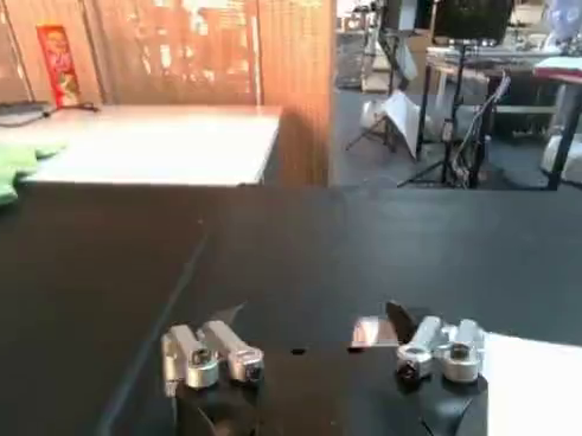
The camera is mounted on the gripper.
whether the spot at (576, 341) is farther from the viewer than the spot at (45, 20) Nope
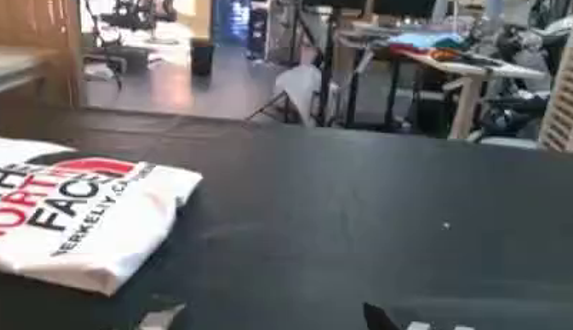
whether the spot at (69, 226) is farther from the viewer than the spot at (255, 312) Yep
